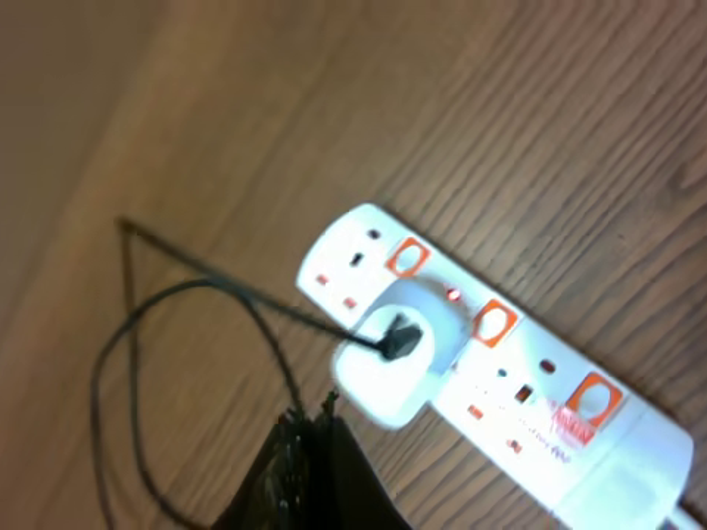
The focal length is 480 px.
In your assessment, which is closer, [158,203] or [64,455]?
[158,203]

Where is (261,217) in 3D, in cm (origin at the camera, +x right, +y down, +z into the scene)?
(-6.5, -3.4, 33.1)

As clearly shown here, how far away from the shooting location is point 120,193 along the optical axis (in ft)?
1.29

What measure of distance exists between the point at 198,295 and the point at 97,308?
0.12m

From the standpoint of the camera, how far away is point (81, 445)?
0.40 m

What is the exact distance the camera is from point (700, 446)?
0.22 metres

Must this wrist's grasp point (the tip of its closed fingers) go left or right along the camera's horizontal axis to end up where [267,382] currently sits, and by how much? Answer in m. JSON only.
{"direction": "left", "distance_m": 0.052}

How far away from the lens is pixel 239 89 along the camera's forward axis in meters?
0.35

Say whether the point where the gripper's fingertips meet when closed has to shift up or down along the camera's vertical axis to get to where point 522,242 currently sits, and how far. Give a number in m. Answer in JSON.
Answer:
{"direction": "up", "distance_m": 0.047}

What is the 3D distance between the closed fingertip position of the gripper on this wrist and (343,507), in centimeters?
3.5

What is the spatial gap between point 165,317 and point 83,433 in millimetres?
144

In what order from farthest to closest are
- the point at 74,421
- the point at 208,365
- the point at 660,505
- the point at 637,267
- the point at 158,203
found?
the point at 74,421, the point at 158,203, the point at 208,365, the point at 637,267, the point at 660,505

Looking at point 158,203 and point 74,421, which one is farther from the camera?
point 74,421

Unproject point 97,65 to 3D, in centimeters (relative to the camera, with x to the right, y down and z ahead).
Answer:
(-21.0, -16.4, 37.7)

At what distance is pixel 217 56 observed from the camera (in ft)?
1.17

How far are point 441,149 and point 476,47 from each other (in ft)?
0.20

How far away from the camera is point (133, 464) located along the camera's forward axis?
0.37 meters

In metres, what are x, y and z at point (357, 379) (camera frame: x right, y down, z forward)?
(0.001, 0.055, 0.233)

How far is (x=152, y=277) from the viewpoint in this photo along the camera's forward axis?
0.37 m

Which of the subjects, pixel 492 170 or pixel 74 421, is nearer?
pixel 492 170

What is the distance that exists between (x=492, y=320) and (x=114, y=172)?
0.34 metres

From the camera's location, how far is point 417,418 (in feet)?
0.91

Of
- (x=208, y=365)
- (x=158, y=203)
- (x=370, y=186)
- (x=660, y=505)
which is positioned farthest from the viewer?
(x=158, y=203)

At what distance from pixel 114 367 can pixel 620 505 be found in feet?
1.19

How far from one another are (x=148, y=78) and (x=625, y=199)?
0.36 metres

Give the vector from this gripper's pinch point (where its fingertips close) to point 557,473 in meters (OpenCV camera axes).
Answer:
(0.099, 0.061, 0.129)

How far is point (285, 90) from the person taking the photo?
1.076 ft
